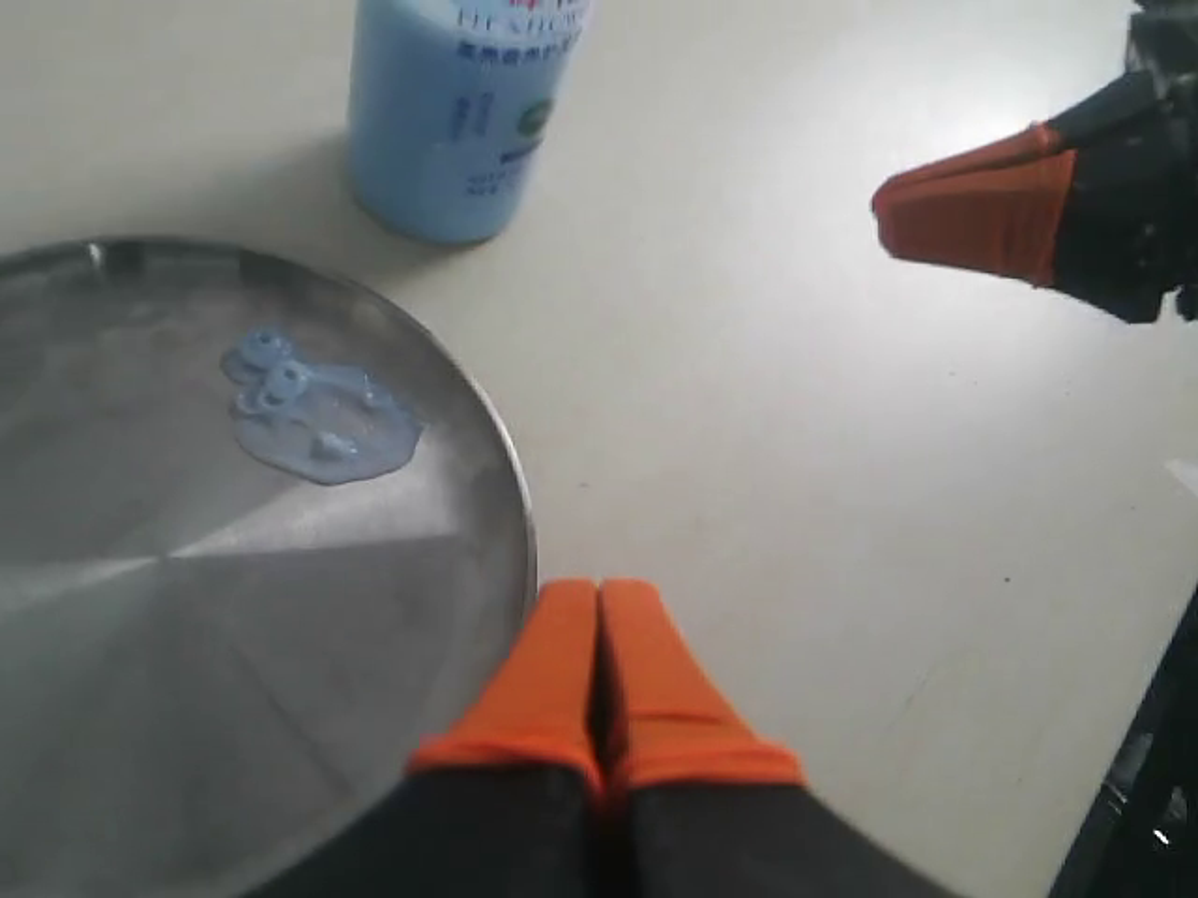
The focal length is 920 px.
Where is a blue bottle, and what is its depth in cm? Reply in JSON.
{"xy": [455, 79], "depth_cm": 32.6}
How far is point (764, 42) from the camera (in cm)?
57.3
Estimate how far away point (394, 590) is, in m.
0.34
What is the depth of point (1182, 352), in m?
0.55
